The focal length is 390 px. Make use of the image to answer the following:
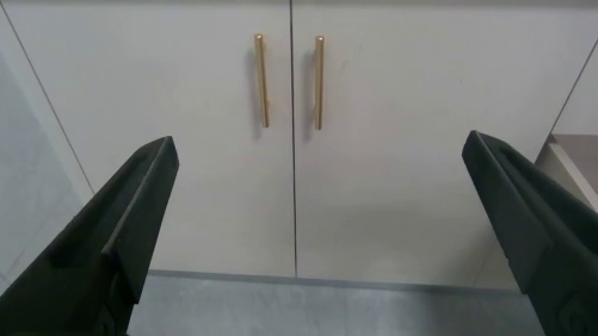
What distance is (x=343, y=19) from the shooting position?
49.5cm

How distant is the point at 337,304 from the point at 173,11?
75.1cm

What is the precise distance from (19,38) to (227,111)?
309 mm

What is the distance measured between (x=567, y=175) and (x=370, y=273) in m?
0.442

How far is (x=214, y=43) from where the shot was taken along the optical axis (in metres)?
0.526

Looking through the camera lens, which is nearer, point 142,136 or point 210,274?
point 142,136

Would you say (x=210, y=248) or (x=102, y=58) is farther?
(x=210, y=248)

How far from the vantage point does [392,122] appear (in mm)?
599

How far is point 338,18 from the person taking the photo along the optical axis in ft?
1.621

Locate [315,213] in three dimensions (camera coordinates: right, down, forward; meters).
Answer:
(0.031, 0.088, 0.749)

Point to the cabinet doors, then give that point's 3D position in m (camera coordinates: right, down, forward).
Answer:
[300, 134], at (0.001, -0.054, 0.622)

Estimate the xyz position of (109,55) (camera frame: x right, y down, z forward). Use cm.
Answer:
(-27.2, -16.2, 54.9)

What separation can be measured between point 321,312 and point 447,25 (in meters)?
0.708

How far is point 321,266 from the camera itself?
2.848ft

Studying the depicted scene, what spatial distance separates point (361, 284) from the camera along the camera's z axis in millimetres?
981

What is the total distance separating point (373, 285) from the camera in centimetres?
97.9

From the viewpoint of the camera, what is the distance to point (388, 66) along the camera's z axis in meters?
0.536
